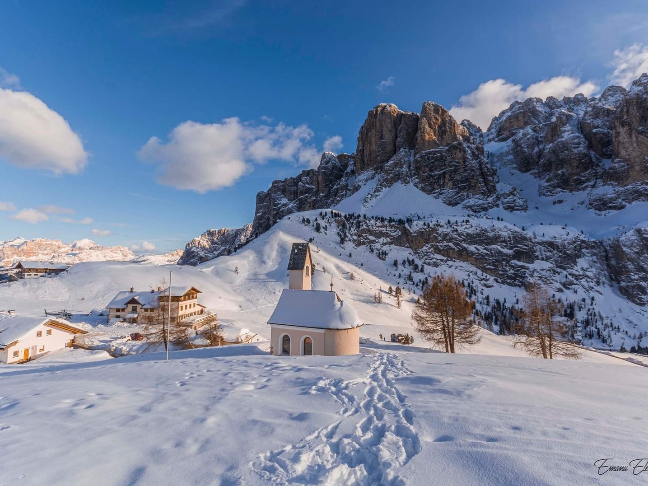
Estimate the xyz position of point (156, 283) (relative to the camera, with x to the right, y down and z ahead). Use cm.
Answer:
(-3867, 963, 6489)

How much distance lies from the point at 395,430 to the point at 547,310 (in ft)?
87.9

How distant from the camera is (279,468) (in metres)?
4.53

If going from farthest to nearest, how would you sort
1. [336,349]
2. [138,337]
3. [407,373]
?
1. [138,337]
2. [336,349]
3. [407,373]

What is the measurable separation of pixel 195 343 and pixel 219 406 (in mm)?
29976

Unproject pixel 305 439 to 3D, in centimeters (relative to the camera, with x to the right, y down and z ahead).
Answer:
(-35, 381, 545)

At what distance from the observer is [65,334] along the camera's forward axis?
33.0 metres

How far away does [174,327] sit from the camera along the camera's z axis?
32887 millimetres

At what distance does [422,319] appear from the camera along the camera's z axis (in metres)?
28.0

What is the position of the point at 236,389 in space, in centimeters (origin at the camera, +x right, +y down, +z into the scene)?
(-276, 465, 890)

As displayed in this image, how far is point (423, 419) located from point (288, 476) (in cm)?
339

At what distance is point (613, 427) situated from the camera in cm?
564

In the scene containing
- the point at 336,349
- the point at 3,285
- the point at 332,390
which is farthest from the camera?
the point at 3,285

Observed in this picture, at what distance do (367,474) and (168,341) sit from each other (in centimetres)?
2186

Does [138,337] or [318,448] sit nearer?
[318,448]

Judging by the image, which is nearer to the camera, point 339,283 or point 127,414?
point 127,414

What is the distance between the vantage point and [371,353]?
19.3 m

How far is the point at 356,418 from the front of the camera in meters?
6.52

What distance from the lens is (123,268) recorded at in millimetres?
68122

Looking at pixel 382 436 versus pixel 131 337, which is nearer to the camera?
pixel 382 436

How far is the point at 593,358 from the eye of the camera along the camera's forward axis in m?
40.0

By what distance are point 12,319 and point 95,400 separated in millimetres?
36180

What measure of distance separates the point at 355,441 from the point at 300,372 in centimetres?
607
